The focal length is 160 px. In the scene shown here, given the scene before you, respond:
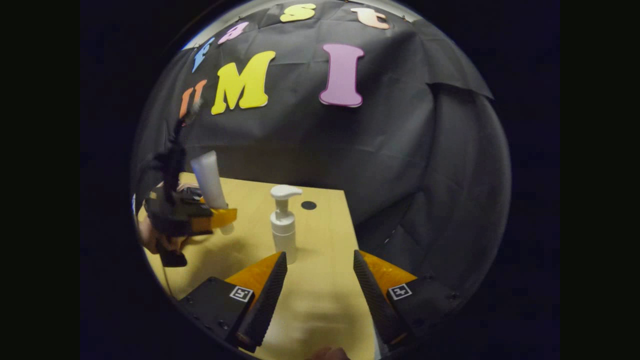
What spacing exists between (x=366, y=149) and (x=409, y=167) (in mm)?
255

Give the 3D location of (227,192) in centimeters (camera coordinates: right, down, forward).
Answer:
(-40.0, -1.6, 64.8)

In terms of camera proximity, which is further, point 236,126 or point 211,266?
point 236,126

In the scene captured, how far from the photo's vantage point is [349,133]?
0.632 meters

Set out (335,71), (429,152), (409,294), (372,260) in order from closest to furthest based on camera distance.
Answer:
(409,294) → (372,260) → (335,71) → (429,152)

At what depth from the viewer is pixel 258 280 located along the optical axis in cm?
9.4

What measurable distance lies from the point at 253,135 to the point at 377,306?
29.71 inches

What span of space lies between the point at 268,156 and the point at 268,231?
1.310 feet

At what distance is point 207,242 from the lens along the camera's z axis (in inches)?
14.95

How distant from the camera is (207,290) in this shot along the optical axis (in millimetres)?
63

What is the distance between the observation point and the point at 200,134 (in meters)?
0.641

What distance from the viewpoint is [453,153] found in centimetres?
50.3

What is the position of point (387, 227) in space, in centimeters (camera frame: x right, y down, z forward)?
(40.4, 21.0, 88.5)

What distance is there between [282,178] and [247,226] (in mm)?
345

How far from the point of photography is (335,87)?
0.525m

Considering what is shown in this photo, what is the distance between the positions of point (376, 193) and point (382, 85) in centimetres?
58.2

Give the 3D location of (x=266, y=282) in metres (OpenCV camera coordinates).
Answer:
(-0.035, 0.067, 0.093)

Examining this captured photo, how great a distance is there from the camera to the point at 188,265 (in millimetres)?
283

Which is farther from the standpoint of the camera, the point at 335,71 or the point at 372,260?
the point at 335,71

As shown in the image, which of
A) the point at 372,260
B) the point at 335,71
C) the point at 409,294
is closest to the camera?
the point at 409,294

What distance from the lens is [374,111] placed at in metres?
0.580

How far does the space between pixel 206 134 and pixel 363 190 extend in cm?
87.0
